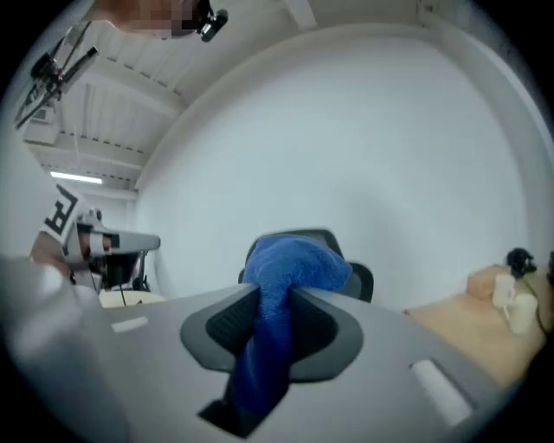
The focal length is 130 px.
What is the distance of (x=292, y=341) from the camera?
85mm

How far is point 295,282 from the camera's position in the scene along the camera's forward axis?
3.83 inches

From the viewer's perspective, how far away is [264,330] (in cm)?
8.7

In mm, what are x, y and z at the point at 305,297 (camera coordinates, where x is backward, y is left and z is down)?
(-75, -17, 49)

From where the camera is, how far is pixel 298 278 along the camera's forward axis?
3.88 inches

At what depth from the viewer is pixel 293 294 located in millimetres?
86

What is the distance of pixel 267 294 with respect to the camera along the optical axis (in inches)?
3.70

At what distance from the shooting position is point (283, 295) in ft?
0.308

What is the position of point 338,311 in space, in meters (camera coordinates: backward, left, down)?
(-0.053, -0.030, 0.046)

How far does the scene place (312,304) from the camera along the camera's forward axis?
0.218 feet
